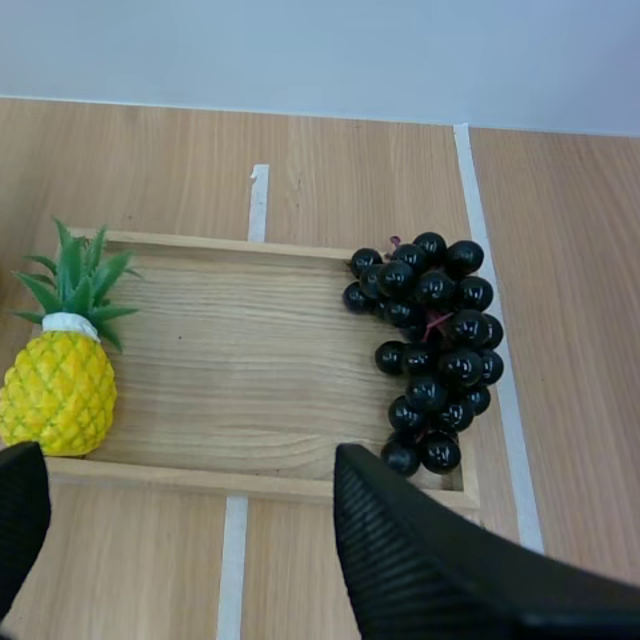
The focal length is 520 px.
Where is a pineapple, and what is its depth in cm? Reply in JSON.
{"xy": [56, 394], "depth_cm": 25.2}
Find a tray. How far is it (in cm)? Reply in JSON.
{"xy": [247, 374], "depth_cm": 32.0}
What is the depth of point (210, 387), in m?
0.32
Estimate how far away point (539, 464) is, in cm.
30.5
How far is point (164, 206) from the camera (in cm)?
38.9
